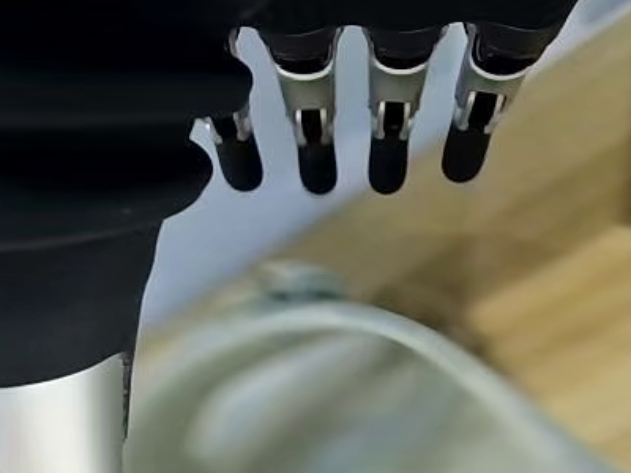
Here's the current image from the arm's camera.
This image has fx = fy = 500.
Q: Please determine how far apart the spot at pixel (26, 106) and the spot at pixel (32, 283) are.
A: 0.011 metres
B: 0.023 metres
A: B
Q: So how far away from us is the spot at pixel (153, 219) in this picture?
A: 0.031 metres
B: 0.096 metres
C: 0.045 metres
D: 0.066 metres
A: D
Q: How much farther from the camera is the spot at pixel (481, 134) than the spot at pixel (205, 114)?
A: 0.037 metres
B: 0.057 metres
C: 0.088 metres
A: C
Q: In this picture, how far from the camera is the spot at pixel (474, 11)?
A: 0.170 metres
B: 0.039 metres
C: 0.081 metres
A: C
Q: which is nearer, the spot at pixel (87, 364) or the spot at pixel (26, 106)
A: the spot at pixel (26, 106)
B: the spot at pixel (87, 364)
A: A
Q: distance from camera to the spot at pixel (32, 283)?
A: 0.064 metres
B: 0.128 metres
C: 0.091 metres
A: A
